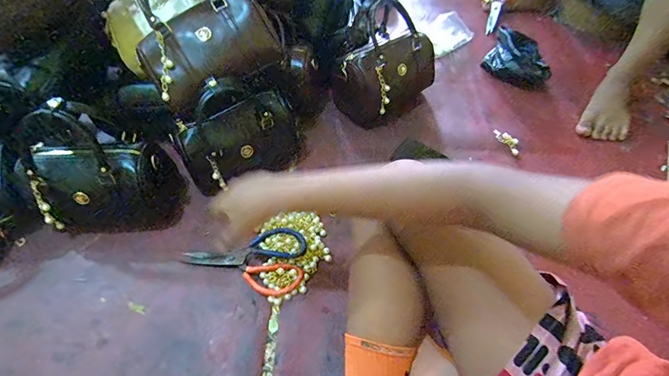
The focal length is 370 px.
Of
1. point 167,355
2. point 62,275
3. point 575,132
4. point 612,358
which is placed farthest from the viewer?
point 575,132

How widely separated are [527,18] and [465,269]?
1.143 m

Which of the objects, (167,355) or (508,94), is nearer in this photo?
(167,355)

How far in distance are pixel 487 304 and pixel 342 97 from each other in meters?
0.519

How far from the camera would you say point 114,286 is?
0.646m

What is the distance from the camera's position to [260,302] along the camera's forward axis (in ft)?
2.030

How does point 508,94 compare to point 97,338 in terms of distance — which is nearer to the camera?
point 97,338

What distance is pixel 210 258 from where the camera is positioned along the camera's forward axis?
65.8 cm

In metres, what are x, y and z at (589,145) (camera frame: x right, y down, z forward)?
(0.625, -0.103, 0.903)

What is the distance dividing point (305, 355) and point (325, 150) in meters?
0.425

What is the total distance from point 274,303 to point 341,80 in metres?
0.479

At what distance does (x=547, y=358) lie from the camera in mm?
420

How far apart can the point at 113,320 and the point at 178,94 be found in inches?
15.75

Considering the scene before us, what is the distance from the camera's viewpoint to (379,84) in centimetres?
79.3

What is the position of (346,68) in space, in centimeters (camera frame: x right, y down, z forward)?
(2.7, -25.8, 79.2)

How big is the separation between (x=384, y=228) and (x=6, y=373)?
2.091 ft

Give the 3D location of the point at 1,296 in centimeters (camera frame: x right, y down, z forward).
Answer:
(-58.2, 19.1, 64.5)

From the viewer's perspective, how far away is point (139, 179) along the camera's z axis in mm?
649

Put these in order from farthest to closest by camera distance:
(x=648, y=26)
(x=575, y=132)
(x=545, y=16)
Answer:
(x=545, y=16) > (x=648, y=26) > (x=575, y=132)

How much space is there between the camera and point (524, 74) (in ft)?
3.215

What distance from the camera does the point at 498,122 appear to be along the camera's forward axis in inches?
36.19

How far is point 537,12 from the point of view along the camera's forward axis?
1.228 m

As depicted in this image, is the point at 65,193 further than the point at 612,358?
Yes
